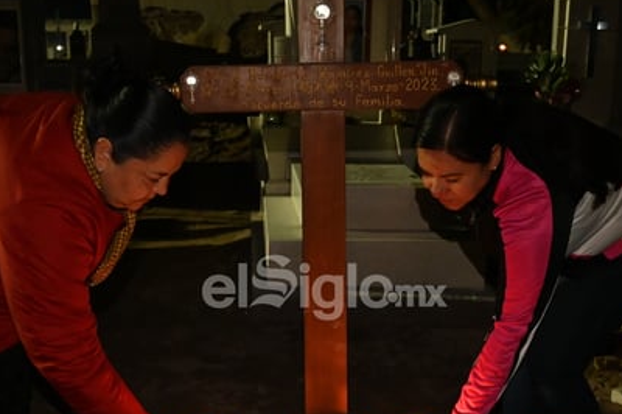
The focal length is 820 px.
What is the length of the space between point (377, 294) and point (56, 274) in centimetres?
452

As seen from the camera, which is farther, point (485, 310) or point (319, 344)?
point (485, 310)

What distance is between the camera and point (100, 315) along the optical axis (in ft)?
20.3

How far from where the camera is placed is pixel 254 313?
20.7 feet

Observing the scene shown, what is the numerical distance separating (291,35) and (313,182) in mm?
7910

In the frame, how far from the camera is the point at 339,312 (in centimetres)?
344

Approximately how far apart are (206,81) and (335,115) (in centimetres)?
54

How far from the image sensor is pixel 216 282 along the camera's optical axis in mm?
7092

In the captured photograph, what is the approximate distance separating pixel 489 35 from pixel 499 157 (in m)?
12.7

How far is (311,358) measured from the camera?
3.48 m

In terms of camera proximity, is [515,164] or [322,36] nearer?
[515,164]

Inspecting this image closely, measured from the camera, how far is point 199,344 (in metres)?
5.68

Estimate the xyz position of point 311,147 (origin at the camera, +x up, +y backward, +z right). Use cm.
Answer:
(25, -343, 0)

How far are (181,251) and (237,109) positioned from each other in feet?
16.9

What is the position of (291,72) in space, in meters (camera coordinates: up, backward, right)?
(0.54, -3.32, -0.08)

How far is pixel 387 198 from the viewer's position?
23.2 ft

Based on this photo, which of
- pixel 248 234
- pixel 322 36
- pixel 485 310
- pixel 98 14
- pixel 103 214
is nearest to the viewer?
pixel 103 214

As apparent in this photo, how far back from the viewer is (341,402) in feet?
11.6

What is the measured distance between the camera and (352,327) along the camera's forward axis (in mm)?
5990

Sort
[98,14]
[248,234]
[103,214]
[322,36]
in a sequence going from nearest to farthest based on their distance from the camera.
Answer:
[103,214] < [322,36] < [248,234] < [98,14]

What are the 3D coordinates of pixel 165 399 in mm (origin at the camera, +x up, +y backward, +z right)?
(-1156, -4851, -876)

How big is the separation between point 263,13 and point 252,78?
70.4 feet

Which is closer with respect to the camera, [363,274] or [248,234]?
[363,274]
